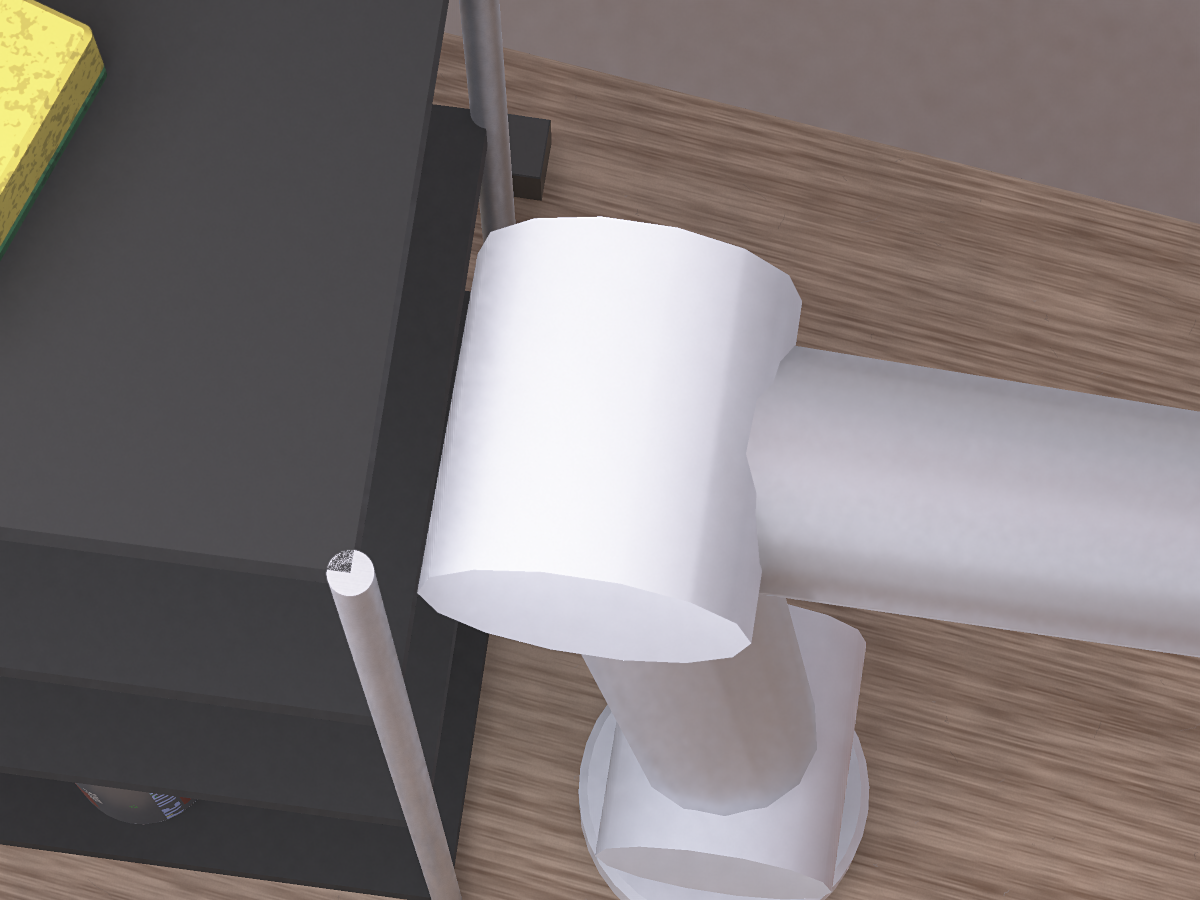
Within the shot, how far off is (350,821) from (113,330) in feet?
2.025

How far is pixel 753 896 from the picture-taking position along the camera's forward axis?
4.814 feet

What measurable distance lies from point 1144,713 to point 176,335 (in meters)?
0.738

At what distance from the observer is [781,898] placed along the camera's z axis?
1460mm

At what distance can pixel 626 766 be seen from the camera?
1.413m

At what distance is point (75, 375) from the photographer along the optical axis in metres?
0.960

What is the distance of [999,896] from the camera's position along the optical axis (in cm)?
155.1

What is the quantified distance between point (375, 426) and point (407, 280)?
9.13 inches

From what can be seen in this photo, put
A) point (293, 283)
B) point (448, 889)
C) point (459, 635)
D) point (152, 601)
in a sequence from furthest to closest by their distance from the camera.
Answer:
point (459, 635)
point (448, 889)
point (152, 601)
point (293, 283)

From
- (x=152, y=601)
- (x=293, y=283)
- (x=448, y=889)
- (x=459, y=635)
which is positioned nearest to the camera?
(x=293, y=283)

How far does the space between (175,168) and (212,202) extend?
1.5 cm

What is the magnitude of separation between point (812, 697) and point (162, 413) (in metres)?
0.496

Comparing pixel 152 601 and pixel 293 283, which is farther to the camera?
pixel 152 601

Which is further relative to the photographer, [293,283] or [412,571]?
[412,571]

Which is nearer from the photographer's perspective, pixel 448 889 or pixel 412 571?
pixel 412 571

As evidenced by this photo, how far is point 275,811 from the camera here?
1546mm

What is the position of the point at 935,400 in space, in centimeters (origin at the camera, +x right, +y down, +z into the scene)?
(10.3, -1.5, 102.1)

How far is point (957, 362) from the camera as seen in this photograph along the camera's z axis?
162.4cm

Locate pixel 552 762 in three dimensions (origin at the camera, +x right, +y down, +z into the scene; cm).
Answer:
(-2.2, 14.7, 156.9)

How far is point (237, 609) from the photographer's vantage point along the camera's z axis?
3.777ft

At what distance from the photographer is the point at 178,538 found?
94.6cm

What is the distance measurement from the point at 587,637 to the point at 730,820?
1.202ft

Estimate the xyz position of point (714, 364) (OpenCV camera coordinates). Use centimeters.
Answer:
(3.4, -2.5, 98.7)
